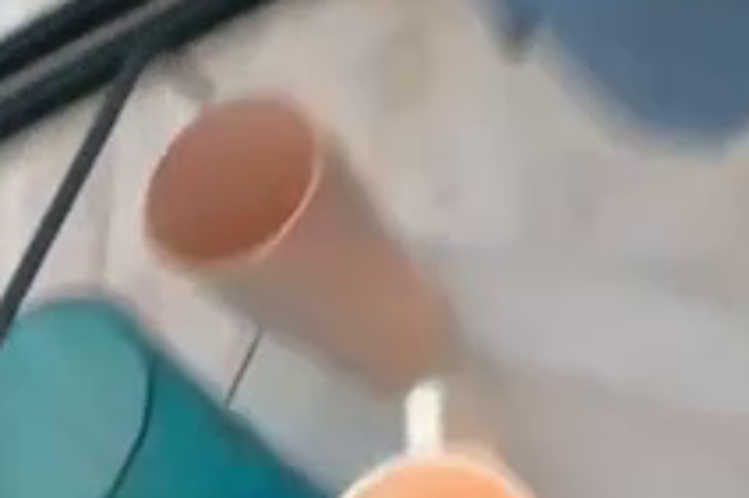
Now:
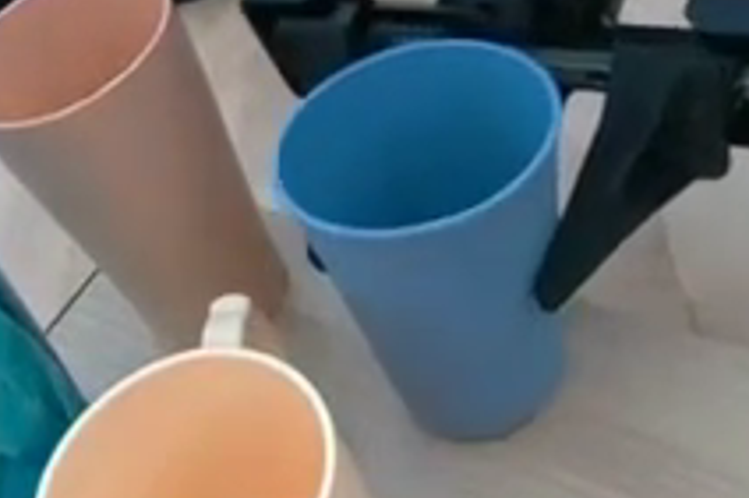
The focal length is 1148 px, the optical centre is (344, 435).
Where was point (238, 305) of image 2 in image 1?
[432, 396]
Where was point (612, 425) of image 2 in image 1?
out of view
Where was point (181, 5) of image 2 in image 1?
[277, 0]
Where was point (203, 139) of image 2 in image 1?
[366, 236]
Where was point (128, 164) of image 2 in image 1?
[310, 281]
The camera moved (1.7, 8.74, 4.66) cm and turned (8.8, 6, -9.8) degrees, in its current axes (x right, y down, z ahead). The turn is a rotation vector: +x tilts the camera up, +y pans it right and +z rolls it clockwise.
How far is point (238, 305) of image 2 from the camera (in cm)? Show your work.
In image 1: (432, 396)
Lens distortion: small
With the camera's turn undone = (432, 396) rotated by (-8.8, -6, 9.8) degrees = (302, 578)
Parallax in y = 578 − 305 = 273 px
Pixels from centre = 578 − 435 = 143 px
Depth = (focal length × move down − pixels from centre × move ahead) / parallax = (1148 × 8.74 − 143 × 4.66) / 273 = (10033.52 − 666.38) / 273 = 9367.14 / 273 = 34.3 cm
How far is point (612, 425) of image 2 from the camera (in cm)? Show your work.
In image 1: out of view, so can't triangulate
Depth by eye ≈ 36.9 cm
